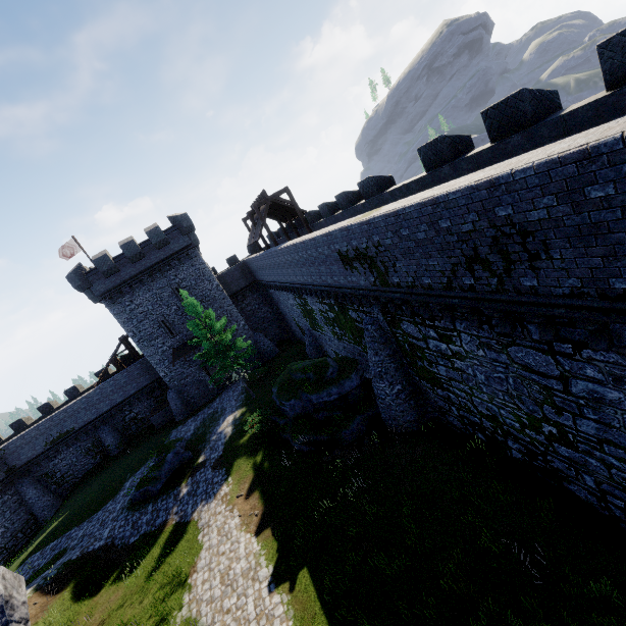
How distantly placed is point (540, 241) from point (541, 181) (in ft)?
3.41

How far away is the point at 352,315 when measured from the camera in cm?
1768

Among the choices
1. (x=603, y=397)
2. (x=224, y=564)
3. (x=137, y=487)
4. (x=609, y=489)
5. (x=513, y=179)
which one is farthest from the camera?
(x=137, y=487)

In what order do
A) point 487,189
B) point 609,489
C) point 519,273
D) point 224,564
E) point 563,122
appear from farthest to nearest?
point 224,564, point 609,489, point 563,122, point 519,273, point 487,189

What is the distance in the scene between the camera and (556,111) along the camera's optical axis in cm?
894

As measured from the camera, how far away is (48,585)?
17.1m

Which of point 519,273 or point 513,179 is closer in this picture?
point 513,179

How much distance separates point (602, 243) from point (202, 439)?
27.6 meters

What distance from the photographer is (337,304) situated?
18662 millimetres

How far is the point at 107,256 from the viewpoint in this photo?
2918cm

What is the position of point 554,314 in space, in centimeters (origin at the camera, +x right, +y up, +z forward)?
(468, -3, 631)

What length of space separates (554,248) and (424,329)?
6.57 metres

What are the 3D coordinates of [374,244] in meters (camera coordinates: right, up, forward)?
(1.96, 2.19, 10.42)

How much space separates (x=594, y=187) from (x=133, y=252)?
32.6m

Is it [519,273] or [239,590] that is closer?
[519,273]

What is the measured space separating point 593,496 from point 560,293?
7.22 m

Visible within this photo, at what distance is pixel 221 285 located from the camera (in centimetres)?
3599

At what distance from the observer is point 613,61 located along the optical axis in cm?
683

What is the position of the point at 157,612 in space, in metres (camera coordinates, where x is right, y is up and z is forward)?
(-6.64, -12.78, 13.76)

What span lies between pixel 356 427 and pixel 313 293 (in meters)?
8.68

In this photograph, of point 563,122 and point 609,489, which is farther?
point 609,489

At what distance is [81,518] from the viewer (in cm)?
2481

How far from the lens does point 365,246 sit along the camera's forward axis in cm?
1100
